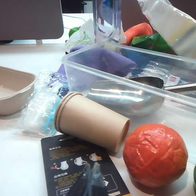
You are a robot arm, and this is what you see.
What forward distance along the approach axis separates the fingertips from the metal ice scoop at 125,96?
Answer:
About 18.4cm, forward only.
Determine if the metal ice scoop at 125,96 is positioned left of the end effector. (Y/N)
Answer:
N
